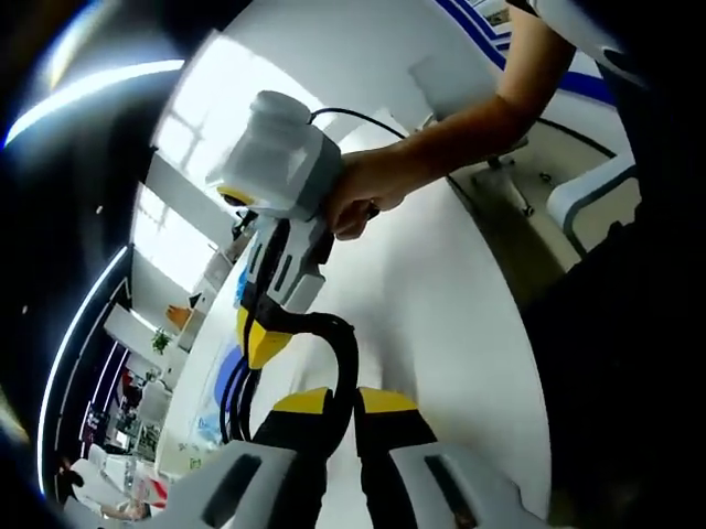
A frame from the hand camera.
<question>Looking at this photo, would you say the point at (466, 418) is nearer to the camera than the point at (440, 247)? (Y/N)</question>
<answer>Y</answer>
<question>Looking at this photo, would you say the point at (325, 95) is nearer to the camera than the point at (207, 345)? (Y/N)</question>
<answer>N</answer>
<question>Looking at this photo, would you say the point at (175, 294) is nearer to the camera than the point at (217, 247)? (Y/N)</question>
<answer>N</answer>
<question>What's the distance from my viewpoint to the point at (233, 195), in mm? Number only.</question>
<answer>132</answer>
